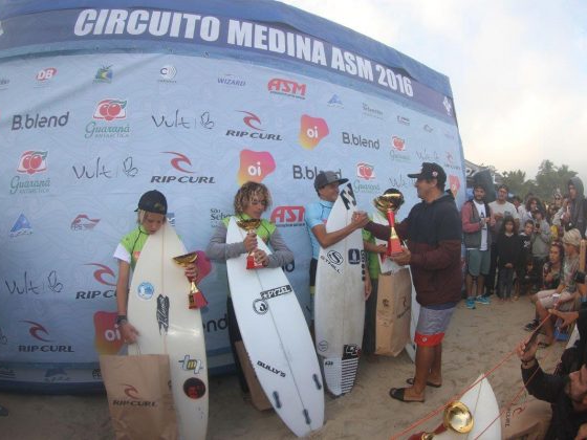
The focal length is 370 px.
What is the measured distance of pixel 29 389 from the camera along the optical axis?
313 cm

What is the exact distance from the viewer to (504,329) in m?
4.30

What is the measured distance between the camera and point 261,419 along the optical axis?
282 cm

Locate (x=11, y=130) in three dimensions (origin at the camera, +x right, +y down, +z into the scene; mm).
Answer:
(-2477, -787, 3294)

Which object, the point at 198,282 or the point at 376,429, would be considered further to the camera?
the point at 198,282

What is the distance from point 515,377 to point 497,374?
14 cm

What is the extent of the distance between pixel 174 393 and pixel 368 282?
5.95 feet

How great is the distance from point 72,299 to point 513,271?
5725mm

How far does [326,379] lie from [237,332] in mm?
879

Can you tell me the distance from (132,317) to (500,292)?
524cm

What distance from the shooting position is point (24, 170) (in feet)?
10.5

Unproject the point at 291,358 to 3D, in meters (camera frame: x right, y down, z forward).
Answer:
(-0.01, 1.03, 2.71)

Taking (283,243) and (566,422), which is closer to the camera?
(566,422)

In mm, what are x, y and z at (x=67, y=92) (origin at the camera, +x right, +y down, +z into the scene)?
(-2008, -1134, 3324)

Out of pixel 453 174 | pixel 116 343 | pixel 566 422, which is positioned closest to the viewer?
pixel 566 422

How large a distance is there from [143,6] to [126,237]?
236 centimetres

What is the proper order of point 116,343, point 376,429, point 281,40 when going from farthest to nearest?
1. point 281,40
2. point 116,343
3. point 376,429

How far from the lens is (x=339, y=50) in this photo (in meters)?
4.45

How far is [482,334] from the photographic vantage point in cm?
418

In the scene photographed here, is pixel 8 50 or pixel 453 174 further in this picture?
pixel 453 174

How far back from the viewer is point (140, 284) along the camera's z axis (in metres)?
2.58

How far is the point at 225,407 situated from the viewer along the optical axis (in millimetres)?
3019

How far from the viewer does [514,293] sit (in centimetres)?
561
